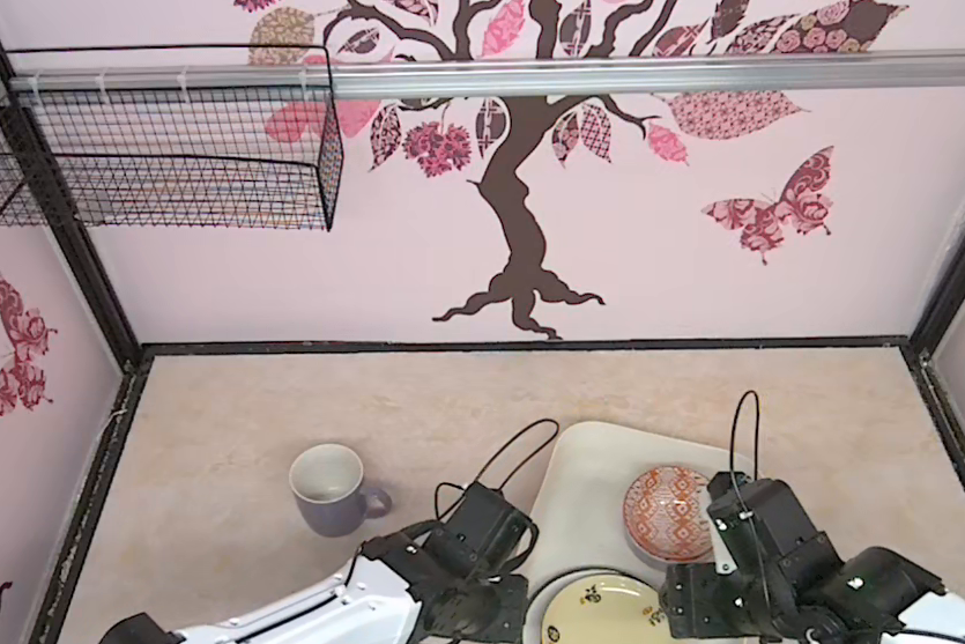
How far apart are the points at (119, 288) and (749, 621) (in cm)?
95.5
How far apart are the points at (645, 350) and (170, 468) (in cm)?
68.1
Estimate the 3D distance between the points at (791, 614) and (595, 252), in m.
0.688
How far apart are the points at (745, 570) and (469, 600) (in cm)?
21.9
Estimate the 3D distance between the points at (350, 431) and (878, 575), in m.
0.729
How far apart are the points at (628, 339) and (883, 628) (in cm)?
76.9
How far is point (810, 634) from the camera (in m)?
0.586
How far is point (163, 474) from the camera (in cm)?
110.1
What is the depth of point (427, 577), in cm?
63.0
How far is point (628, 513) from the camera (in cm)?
96.8
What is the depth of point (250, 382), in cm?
119.2
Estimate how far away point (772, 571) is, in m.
0.638
